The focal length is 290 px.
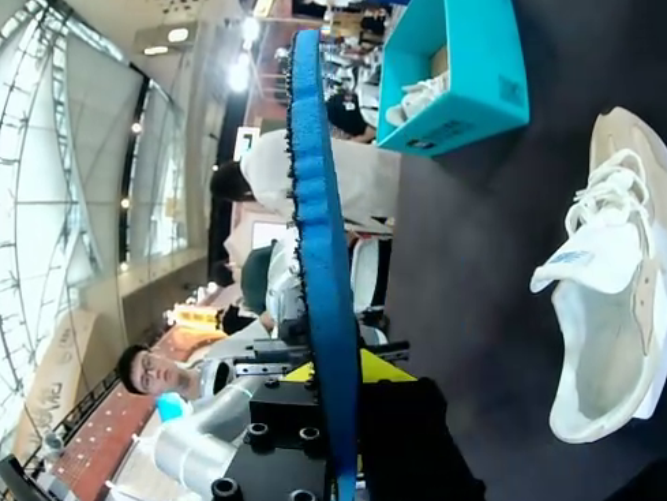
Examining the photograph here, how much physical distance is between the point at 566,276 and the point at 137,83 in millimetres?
6906

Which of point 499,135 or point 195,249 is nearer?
point 499,135

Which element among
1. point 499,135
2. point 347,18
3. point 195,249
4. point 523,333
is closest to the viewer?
point 523,333

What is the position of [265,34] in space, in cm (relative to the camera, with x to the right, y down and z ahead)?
(-152.5, -455.8, 473.1)

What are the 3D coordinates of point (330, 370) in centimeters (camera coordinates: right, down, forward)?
(-0.1, 2.7, 6.1)

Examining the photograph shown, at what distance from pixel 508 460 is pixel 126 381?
1108 mm

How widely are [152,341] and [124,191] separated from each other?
124.48 inches

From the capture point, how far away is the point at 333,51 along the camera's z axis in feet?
12.114

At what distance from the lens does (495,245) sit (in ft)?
1.321

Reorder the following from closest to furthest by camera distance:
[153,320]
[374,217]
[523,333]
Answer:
[523,333], [374,217], [153,320]

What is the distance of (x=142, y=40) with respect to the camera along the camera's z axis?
3.803 meters

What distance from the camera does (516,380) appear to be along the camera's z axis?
31.2cm

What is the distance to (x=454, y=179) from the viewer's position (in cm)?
53.9

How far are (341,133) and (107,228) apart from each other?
5.087 meters

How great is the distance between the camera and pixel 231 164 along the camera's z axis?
4.181ft

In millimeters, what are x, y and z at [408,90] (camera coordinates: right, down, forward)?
(149, -324, 504)

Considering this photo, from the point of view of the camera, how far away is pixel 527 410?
10.84 inches

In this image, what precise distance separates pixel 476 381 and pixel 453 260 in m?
0.241

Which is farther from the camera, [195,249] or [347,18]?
[195,249]

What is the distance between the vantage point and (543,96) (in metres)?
0.274

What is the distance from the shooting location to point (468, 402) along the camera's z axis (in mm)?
414

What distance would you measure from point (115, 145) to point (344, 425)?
6216mm

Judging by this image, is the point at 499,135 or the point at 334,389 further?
the point at 499,135
